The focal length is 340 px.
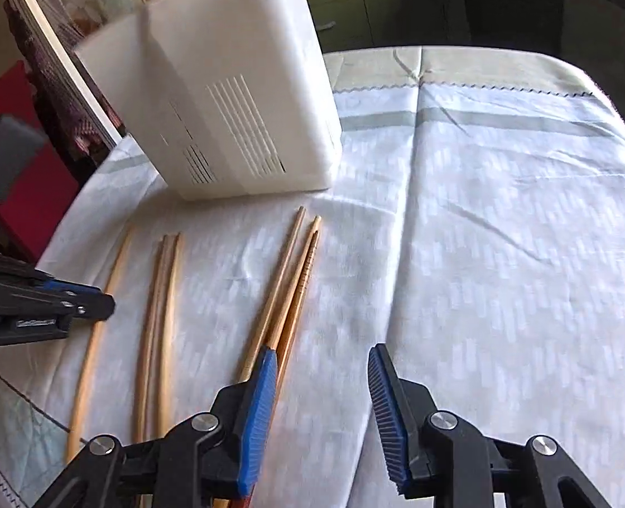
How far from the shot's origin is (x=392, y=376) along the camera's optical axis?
0.313 ft

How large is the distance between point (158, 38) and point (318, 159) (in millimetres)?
122

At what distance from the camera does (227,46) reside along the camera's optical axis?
148 millimetres

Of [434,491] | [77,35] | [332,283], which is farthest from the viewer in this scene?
[77,35]

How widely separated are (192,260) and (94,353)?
0.336ft

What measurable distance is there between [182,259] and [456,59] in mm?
342

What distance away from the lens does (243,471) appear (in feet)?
0.210

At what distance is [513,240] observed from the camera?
0.170 metres

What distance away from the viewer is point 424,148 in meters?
0.232

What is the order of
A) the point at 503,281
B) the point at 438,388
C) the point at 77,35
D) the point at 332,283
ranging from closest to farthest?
1. the point at 438,388
2. the point at 503,281
3. the point at 332,283
4. the point at 77,35

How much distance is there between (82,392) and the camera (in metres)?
0.187

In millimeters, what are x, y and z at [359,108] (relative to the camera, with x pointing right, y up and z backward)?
(41, 130, -285)

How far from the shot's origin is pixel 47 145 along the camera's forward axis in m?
0.912

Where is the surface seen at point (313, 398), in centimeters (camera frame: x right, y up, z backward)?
(0.1, -6.8, -15.2)

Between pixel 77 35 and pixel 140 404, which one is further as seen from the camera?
pixel 77 35

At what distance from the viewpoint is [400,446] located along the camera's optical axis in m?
0.070

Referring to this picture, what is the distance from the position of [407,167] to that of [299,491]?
0.668 feet

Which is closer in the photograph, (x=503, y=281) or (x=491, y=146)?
(x=503, y=281)

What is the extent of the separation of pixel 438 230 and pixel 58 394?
29.0 cm

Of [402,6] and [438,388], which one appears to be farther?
[402,6]

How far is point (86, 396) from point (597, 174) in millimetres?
392

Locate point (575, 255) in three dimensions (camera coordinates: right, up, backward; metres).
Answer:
(0.148, 0.002, -0.153)

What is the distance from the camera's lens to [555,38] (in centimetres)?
65.9
